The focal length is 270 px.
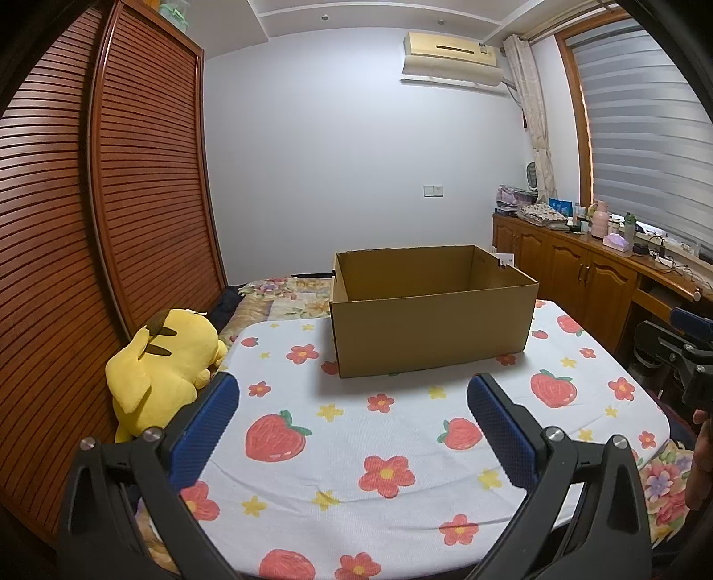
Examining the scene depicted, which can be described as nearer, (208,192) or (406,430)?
(406,430)

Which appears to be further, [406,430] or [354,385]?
[354,385]

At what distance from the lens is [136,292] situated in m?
0.63

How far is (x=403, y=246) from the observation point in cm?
230.0

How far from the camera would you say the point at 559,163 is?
156.1cm

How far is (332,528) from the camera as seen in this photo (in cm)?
18.0

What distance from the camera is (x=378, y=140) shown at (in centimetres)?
192.8

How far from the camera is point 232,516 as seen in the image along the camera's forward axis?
18.2 cm

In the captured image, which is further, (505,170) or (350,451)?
(505,170)

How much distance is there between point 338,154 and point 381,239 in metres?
0.80

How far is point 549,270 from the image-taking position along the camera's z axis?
152.3 cm

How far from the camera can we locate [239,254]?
2227 mm

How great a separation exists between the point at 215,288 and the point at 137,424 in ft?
2.83

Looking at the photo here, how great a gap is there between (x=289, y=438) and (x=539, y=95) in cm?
264.2

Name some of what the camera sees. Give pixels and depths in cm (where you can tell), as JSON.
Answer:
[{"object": "slatted wooden wardrobe", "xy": [112, 201]}, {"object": "open brown cardboard box", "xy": [428, 328], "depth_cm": 35.2}, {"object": "yellow plush toy", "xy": [165, 362], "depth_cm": 55.4}]

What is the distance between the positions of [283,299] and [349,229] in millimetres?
1112

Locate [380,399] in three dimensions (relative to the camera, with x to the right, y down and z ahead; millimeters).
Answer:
(35, 135, 339)

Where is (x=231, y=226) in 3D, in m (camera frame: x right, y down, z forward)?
(-1.049, -0.590, 2.125)
